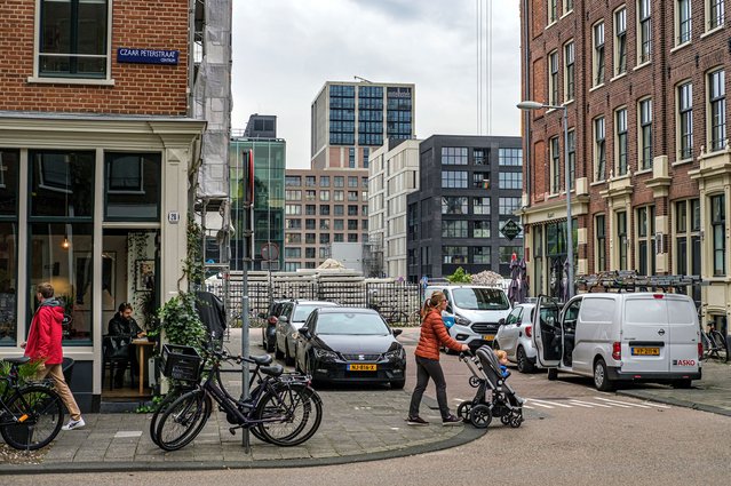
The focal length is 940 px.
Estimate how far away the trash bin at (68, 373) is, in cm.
1171.1
